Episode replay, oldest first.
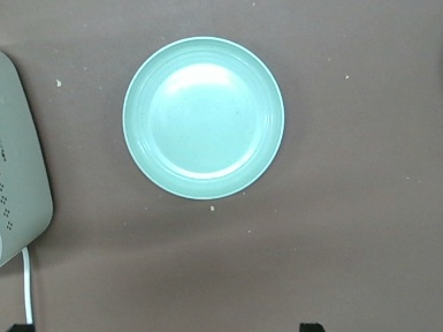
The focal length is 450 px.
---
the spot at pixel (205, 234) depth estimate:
590 mm.
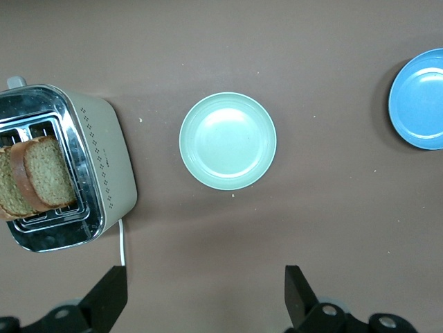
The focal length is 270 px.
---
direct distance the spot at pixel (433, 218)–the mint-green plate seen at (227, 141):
486 mm.
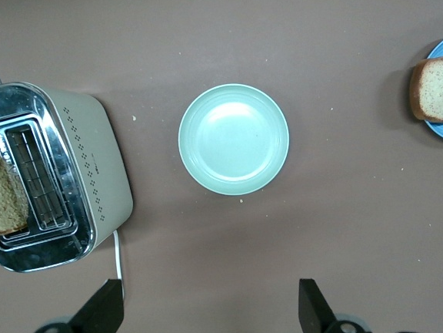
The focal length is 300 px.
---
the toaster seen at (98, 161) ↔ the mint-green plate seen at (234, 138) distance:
233 mm.
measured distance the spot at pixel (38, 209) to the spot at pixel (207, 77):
340 mm.
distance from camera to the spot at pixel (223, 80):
541 mm.
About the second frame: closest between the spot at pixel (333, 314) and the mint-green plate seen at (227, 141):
The spot at pixel (333, 314).
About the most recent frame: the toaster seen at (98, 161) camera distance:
460 mm.
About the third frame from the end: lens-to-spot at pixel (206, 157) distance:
568 mm.
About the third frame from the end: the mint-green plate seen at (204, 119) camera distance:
561 mm.
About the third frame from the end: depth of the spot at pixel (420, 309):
620 mm.
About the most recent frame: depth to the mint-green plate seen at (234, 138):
549 mm.
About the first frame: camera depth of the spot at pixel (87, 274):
590 mm.
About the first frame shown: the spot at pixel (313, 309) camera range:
613 mm.
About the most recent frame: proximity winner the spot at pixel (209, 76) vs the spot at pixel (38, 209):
The spot at pixel (38, 209).
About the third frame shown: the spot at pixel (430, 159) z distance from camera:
545 mm.
